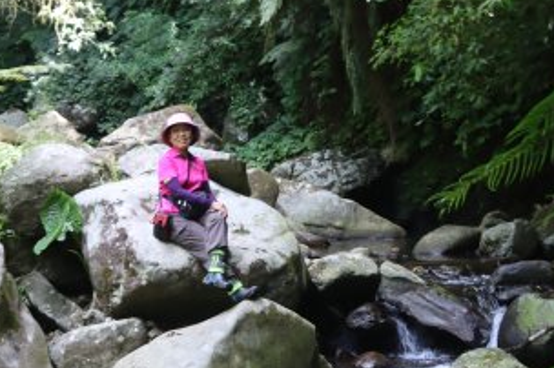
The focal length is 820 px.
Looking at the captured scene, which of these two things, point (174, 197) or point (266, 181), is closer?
point (174, 197)

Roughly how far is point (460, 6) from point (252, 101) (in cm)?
744

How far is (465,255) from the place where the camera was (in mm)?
7778

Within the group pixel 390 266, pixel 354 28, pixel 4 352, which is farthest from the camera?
pixel 354 28

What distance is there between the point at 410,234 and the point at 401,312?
3701 mm

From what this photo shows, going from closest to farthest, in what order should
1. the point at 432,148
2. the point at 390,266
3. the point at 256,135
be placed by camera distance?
the point at 390,266 < the point at 432,148 < the point at 256,135

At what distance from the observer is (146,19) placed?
13124 millimetres

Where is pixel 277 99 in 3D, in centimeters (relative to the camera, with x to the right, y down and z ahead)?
(1, -124, 1210)

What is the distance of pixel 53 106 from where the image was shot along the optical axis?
42.0 feet

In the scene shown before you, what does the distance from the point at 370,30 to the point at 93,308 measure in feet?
14.6

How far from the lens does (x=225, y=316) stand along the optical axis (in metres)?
4.27

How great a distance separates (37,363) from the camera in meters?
4.36

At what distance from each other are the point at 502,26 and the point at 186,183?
211 centimetres

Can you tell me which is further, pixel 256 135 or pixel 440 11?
pixel 256 135

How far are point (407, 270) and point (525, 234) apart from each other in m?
1.52

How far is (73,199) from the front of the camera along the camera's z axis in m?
5.34

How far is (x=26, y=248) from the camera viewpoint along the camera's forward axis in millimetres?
5383

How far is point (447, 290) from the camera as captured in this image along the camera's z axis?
6.19m

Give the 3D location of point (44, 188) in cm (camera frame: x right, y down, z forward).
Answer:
(-154, 3, 543)

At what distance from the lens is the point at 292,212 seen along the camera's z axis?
919 cm

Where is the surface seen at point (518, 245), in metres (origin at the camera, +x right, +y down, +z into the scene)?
(2.17, 0.55, 7.37)

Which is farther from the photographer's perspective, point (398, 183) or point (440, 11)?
point (398, 183)

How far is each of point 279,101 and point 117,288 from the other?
740 cm
